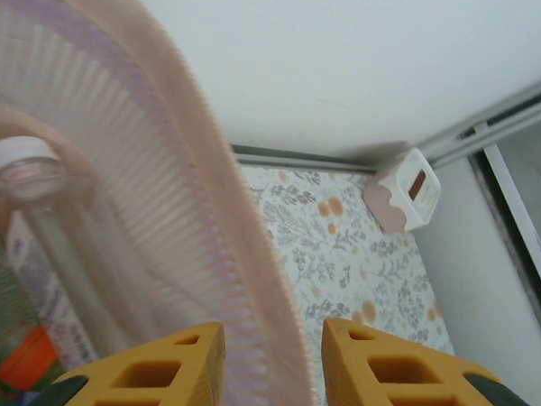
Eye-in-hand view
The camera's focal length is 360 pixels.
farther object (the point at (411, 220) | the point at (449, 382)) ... the point at (411, 220)
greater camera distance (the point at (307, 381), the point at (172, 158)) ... the point at (172, 158)
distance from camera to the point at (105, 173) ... 195 mm
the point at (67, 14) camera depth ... 143 mm
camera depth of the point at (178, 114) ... 155 mm
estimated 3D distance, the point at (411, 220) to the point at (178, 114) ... 654 mm
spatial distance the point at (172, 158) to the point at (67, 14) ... 71 mm
